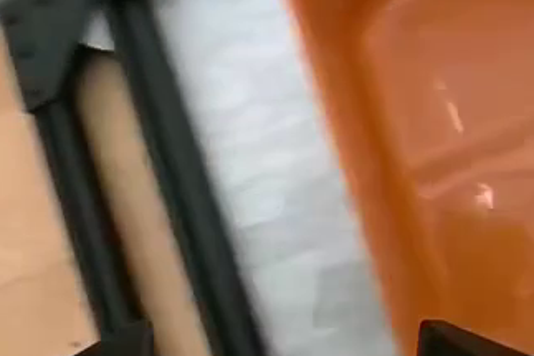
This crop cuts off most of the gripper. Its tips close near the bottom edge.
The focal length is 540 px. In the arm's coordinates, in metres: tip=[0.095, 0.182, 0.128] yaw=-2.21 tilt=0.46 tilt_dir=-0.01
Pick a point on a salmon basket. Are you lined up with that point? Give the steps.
Salmon basket: at (531, 139)
Going straight down, the gripper lands at: (348, 307)
Gap right in the image ≈ 0.076 m
Gap up in the image ≈ 0.070 m
Image right, in the arm's axes = (cos(yaw), sin(yaw)) = (cos(-2.21), sin(-2.21)) = (-0.597, -0.803)
Image up, in the arm's axes = (-sin(yaw), cos(yaw)) = (0.803, -0.597)
Move = gap right × image right + gap up × image up = 0.076 × (-0.597, -0.803) + 0.070 × (0.803, -0.597) = (0.011, -0.103) m
Goal = tip + move = (0.095, 0.182) + (0.011, -0.103) = (0.106, 0.079) m
Length of the move = √(0.011² + (-0.103)²) = 0.104 m
Lined up (within 0.02 m)? 0.104 ≥ 0.02, so no
